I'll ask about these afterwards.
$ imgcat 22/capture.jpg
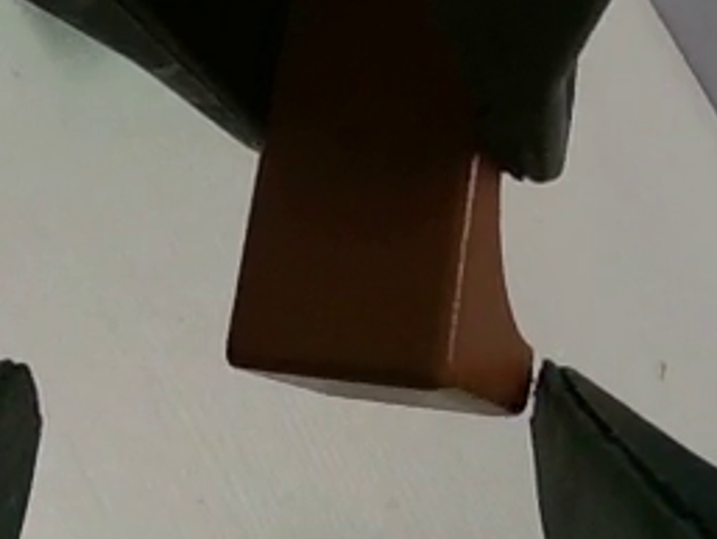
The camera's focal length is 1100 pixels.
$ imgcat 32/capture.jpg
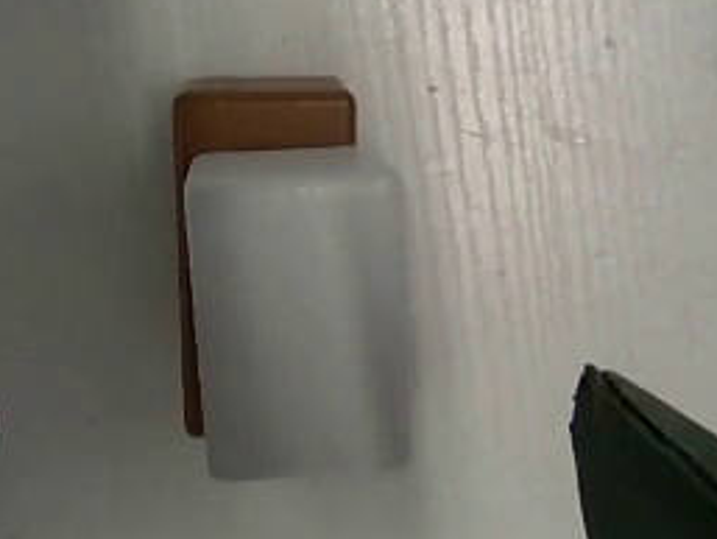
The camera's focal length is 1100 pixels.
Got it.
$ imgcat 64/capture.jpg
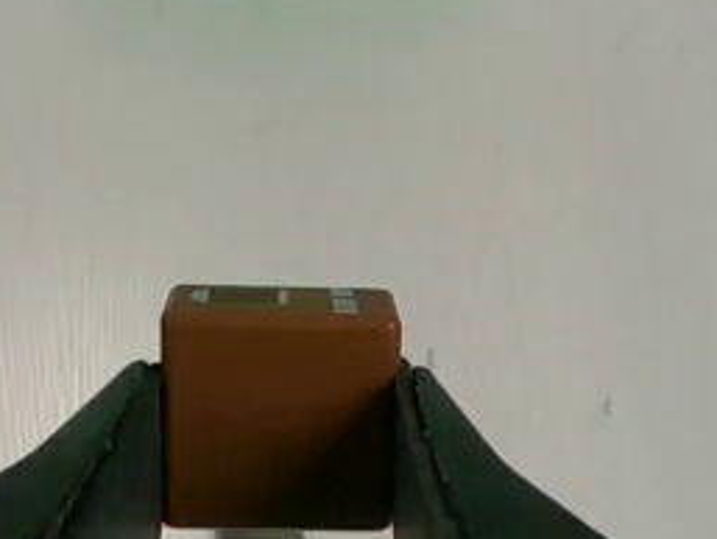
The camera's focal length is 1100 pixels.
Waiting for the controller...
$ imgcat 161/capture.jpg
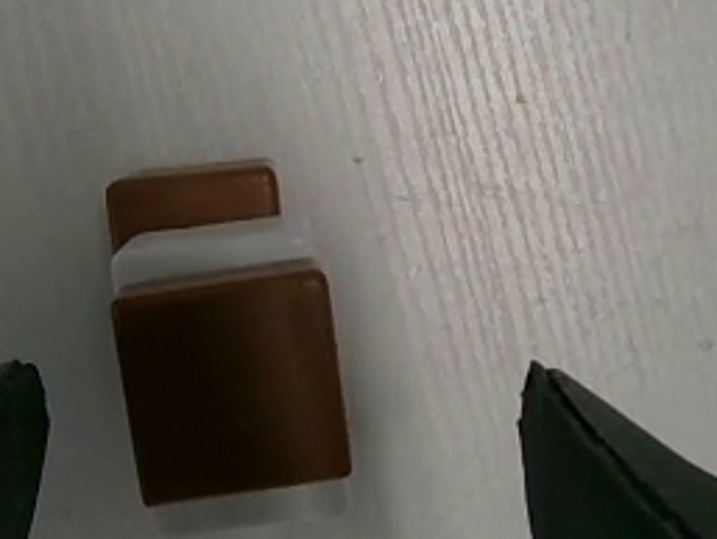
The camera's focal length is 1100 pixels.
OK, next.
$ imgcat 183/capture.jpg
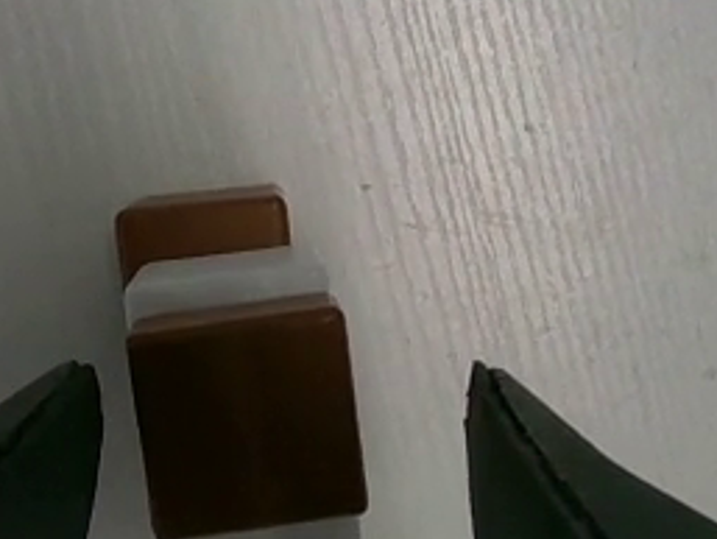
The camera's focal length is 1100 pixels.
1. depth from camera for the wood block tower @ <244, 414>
0.146 m
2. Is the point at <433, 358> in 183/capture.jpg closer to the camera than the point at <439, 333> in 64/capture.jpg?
Yes
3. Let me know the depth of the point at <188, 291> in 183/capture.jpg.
0.158 m
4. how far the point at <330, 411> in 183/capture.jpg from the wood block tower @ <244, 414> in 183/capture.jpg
0.012 m
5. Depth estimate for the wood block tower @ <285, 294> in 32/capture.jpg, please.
0.153 m
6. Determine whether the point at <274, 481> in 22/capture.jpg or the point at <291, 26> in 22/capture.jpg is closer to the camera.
The point at <291, 26> in 22/capture.jpg
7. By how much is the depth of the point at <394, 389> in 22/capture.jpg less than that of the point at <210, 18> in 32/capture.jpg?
0.076 m
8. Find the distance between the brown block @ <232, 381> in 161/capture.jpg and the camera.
0.147 m
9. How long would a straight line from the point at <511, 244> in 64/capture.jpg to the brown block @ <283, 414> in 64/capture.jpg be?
0.364 m
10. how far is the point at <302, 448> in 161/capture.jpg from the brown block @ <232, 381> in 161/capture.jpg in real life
0.013 m
